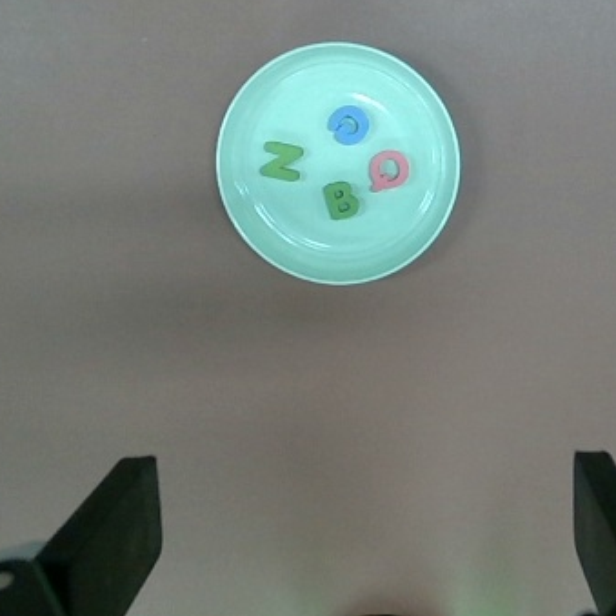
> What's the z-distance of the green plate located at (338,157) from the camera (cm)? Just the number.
59.3
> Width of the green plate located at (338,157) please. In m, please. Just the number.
0.197
